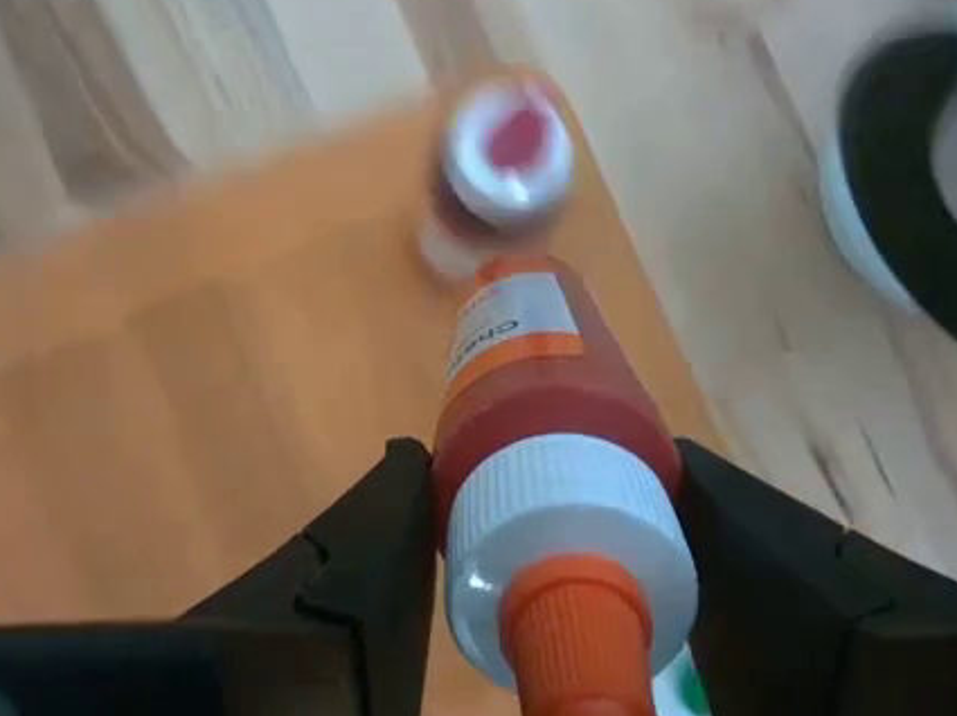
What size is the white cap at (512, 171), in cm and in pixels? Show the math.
Real size ~ 3.2 cm
Edge pixels: (488, 86), (526, 220)
Size in pixels = sqrt((526 - 488)**2 + (220 - 86)**2) = 139 px
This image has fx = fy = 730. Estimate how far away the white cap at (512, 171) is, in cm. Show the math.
Depth = focal length * real size / size in pixels = 730 * 3.2 / 139 = 16.8 cm
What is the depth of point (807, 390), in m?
0.28
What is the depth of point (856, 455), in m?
0.28
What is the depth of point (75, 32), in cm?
25.1
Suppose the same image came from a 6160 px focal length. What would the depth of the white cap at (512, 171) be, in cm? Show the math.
Depth = focal length * real size / size in pixels = 6160 * 3.2 / 139 = 141.8 cm
